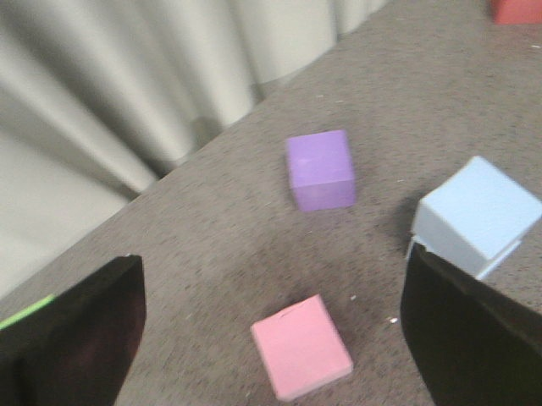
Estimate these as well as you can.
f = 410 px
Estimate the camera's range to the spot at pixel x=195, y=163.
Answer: 0.504 metres
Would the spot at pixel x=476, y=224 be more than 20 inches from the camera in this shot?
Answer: no
